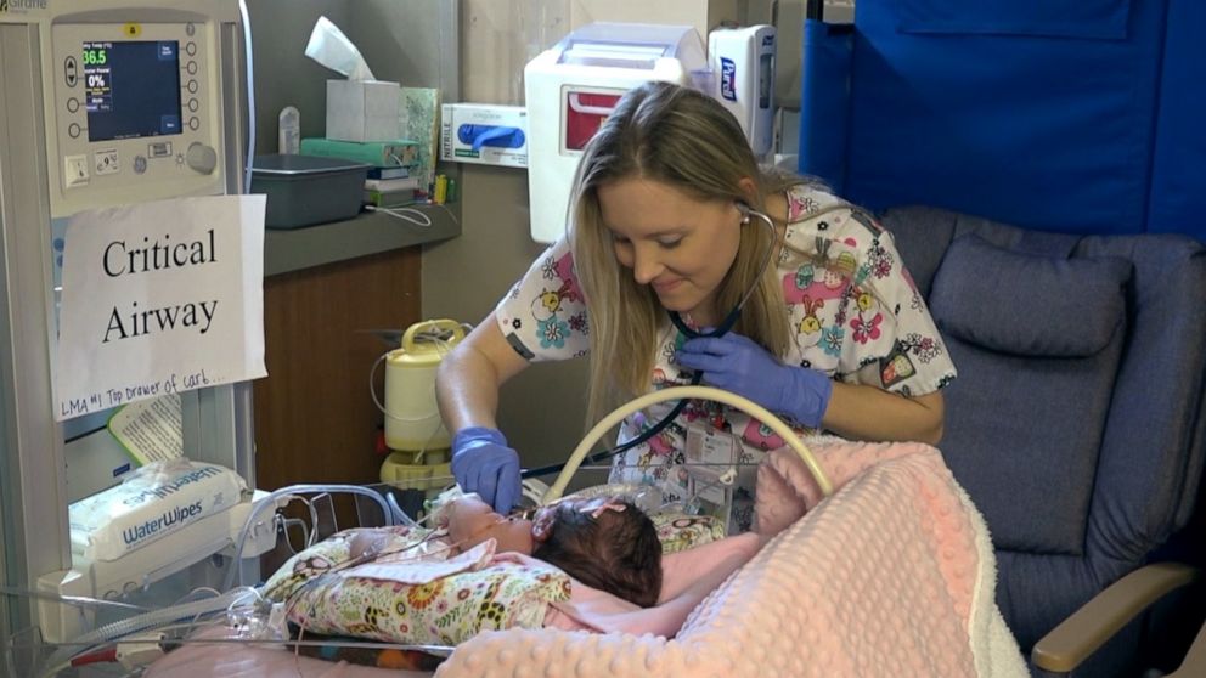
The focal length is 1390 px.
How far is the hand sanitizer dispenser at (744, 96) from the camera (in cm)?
262.5
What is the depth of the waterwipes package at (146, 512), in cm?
151.3
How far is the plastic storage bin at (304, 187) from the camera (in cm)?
264.8
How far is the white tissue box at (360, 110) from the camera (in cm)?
298.2
